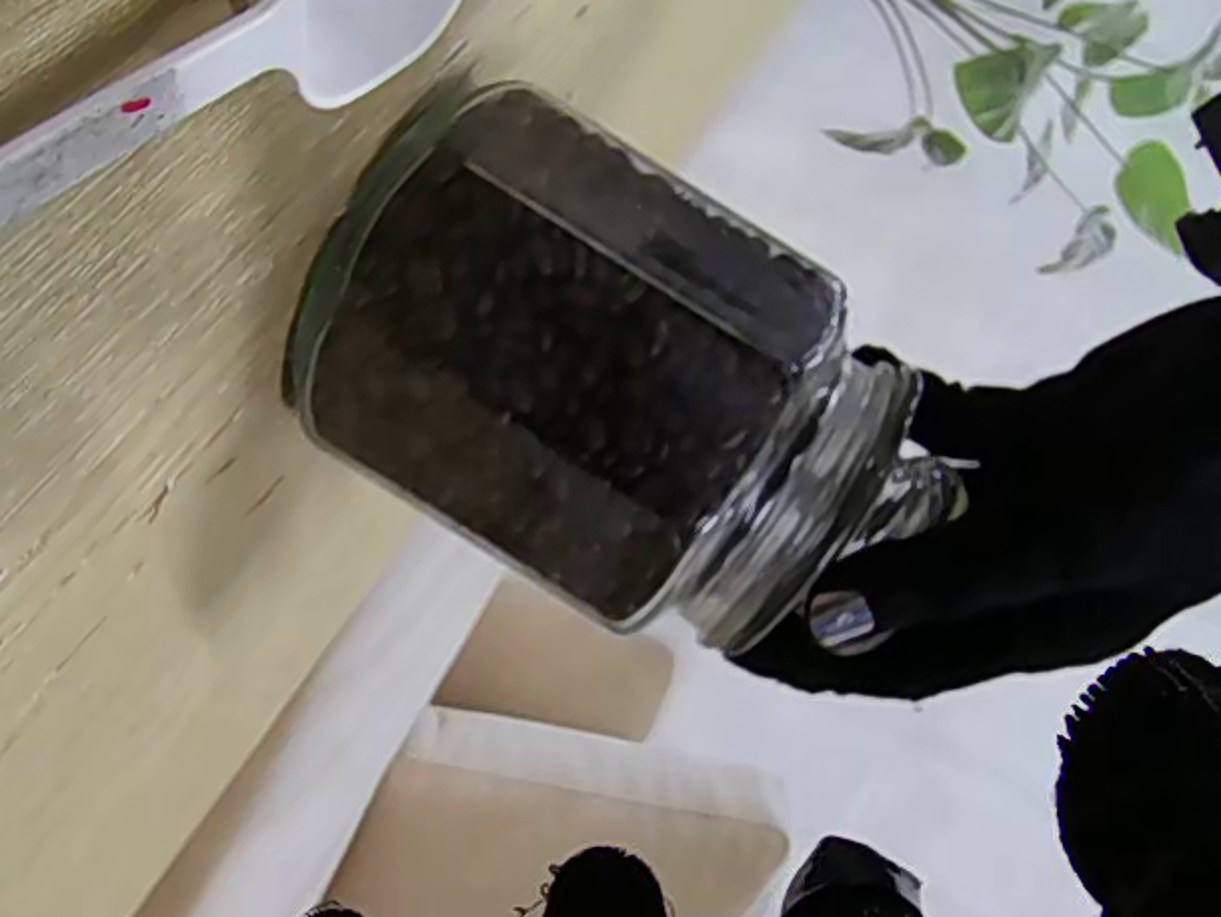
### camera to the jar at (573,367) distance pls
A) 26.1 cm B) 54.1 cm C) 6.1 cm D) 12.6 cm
A

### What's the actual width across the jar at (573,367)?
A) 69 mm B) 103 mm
B

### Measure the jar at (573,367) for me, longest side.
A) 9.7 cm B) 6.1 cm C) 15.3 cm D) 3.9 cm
C

